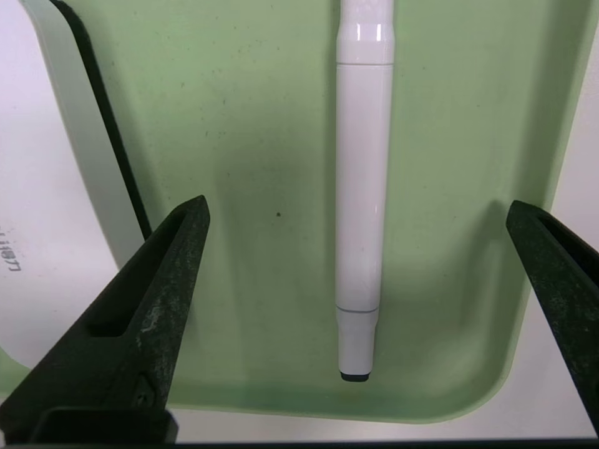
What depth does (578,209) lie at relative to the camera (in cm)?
12.6

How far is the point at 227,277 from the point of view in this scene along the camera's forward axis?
0.16m

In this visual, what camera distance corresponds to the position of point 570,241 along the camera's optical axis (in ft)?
0.31

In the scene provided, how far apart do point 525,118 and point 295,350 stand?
12.1 cm

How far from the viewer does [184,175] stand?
14.1 centimetres

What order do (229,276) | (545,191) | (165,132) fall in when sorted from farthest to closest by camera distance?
(229,276) → (165,132) → (545,191)

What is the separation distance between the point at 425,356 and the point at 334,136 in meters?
0.10

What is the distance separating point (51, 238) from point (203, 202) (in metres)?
0.04

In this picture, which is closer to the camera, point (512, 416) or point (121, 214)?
point (121, 214)

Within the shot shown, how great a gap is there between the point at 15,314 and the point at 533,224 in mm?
165

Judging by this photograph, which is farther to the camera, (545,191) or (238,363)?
(238,363)

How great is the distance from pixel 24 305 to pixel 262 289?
0.08 m

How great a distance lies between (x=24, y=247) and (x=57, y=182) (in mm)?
26

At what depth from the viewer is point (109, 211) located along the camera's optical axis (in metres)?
0.12

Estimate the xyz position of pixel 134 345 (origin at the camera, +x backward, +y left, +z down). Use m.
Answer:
(-0.074, 0.029, 0.022)

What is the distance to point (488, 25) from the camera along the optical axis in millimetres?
107

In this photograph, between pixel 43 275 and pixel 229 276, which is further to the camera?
pixel 229 276

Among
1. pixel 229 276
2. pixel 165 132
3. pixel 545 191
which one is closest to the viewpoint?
pixel 545 191

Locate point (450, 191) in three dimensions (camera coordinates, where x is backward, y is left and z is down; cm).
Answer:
(-12.8, -4.9, -1.1)

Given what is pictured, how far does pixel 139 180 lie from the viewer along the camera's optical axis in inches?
5.71

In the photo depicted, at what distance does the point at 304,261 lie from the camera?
0.487 ft

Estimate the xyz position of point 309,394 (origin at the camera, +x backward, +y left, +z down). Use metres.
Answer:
(-0.175, -0.005, 0.074)

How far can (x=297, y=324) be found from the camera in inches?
6.36
